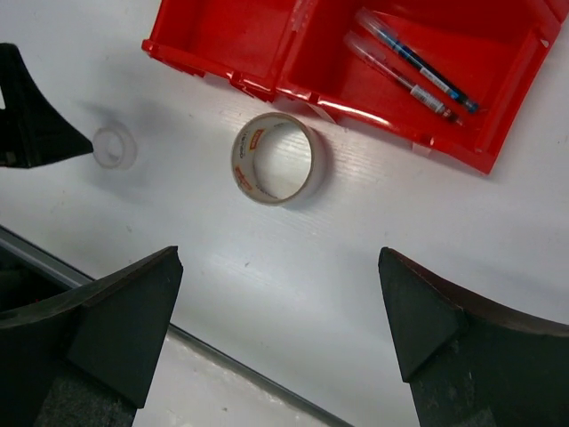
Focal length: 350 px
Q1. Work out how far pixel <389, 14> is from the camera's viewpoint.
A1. about 12.4 inches

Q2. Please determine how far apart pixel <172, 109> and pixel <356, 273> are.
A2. about 10.8 inches

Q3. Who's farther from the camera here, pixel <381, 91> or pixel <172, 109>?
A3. pixel <172, 109>

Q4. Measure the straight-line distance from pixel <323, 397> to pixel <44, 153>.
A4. about 14.1 inches

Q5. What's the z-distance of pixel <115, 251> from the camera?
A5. about 17.2 inches

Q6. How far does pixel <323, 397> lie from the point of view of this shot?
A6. about 14.2 inches

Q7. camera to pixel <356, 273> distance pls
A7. about 13.5 inches

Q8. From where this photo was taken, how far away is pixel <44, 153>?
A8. about 12.3 inches

